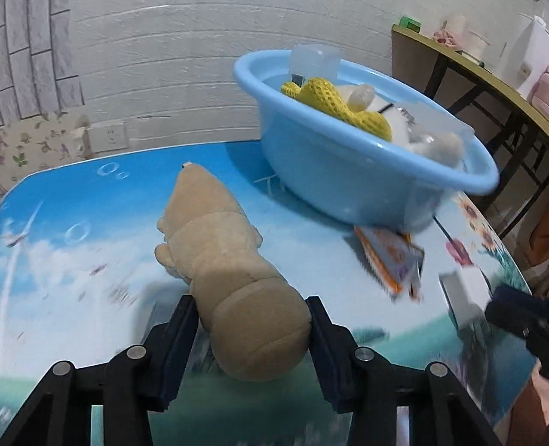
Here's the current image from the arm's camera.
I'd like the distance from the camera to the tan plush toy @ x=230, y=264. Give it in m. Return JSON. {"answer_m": 0.109}
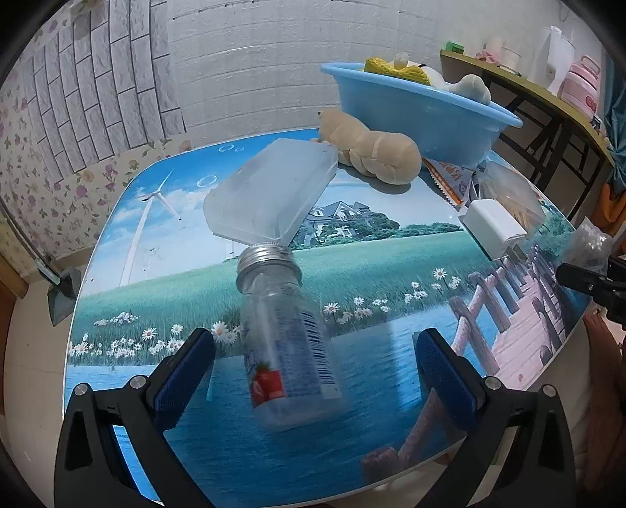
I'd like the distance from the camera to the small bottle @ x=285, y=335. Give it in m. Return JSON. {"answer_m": 0.085}
